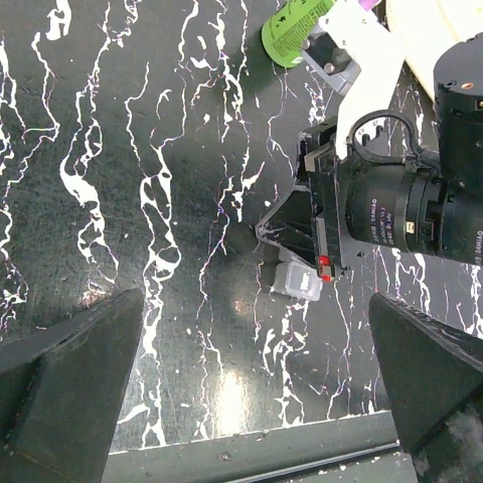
finger-to-green bottle gap	29.2 centimetres.
